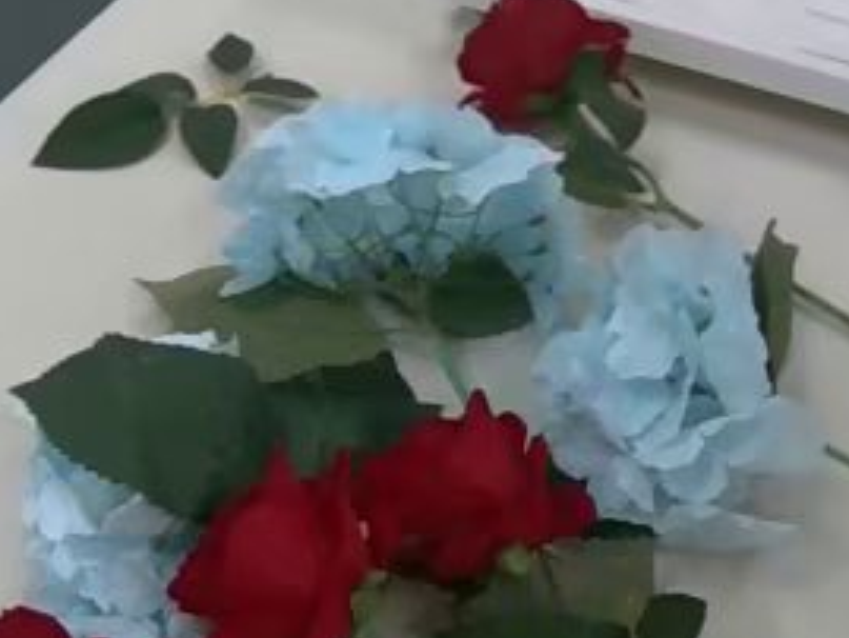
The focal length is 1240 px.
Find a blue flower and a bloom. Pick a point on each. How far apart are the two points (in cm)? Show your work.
Blue flower: pixel (667, 396), depth ≈ 47.5 cm
Bloom: pixel (443, 500), depth ≈ 45.0 cm
Gap in the image plane ≈ 9.7 cm
Depth gap = 47.5 - 45.0 = 2.5 cm
Total distance = √(gap in the image plane² + depth gap²) = √(9.7² + 2.5²) = 10.0 cm
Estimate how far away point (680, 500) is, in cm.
47.3
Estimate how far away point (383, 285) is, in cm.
59.5
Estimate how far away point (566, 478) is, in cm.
50.8
